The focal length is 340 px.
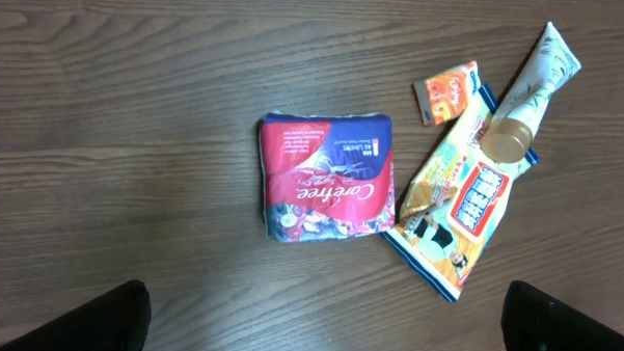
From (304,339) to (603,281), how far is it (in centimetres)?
46.2

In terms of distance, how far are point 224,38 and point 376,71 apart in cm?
16.9

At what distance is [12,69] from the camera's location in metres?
0.307

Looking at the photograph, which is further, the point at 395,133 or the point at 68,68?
the point at 395,133

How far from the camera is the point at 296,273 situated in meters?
0.380

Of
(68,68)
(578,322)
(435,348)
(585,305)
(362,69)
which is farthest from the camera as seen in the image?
(585,305)

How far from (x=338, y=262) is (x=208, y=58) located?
262 millimetres

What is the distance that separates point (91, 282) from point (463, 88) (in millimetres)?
443

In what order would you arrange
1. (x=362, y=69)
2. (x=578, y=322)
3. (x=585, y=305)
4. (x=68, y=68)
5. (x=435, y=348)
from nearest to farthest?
(x=578, y=322) → (x=68, y=68) → (x=362, y=69) → (x=435, y=348) → (x=585, y=305)

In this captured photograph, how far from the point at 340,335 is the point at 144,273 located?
229mm

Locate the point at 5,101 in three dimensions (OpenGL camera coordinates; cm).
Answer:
(-27.4, 6.7, -30.7)

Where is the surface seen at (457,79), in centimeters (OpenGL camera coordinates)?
(16.5, 10.9, -37.8)

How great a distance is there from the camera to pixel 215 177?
353mm

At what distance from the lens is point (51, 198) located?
32.0cm

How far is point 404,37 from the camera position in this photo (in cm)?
39.3

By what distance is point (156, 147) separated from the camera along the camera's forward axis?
1.111 feet

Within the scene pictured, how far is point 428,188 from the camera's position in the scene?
38.7 centimetres

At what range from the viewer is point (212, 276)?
359mm

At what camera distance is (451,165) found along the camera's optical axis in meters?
0.394

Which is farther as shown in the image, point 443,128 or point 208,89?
point 443,128

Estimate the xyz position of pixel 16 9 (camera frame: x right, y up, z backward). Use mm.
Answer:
(-262, 147, -306)

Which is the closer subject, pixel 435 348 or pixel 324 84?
pixel 324 84
